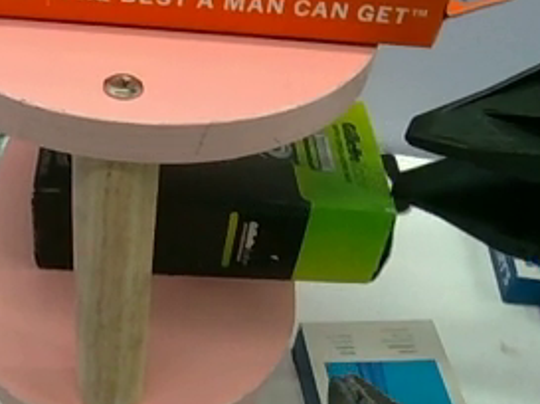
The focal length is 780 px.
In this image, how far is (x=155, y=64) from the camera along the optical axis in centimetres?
25.6

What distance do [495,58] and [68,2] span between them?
2.022ft

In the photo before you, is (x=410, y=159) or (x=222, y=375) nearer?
(x=222, y=375)

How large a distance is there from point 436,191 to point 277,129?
0.576 feet

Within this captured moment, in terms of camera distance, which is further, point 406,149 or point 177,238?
point 406,149

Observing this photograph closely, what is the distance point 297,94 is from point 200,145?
3.7 centimetres

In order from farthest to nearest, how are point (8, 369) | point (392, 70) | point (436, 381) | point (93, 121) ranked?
point (392, 70)
point (436, 381)
point (8, 369)
point (93, 121)

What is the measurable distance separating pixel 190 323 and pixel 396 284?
0.362 m

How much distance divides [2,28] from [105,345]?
12.6 centimetres

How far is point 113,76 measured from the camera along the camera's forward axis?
0.812 ft

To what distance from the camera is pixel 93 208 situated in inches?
10.21

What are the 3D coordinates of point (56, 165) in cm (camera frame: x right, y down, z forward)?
(-10.5, -1.8, 37.8)

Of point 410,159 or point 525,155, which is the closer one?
point 525,155

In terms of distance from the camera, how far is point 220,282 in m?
0.417

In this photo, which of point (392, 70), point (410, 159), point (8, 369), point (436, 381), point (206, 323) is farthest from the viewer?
point (410, 159)

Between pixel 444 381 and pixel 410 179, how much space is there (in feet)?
0.802

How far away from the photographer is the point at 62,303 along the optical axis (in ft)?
1.271

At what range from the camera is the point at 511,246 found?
0.407 m

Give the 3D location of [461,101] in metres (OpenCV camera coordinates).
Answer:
(0.087, -0.044, 0.374)

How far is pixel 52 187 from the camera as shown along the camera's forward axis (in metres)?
0.372

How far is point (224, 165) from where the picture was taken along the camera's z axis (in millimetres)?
404

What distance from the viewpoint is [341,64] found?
10.80 inches

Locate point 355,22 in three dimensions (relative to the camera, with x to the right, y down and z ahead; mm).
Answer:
(28, -60, 277)
